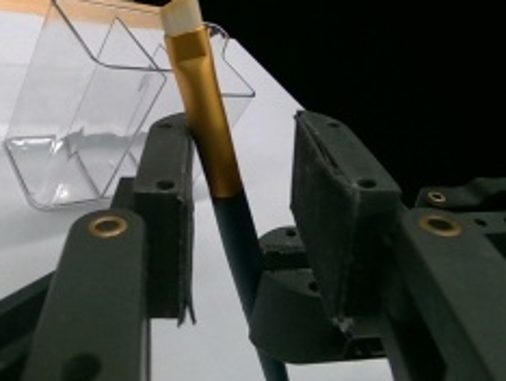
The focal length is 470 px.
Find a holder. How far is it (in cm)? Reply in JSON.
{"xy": [100, 89], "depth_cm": 22.1}
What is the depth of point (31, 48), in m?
0.38
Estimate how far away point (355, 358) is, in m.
0.11
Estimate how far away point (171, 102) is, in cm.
26.0
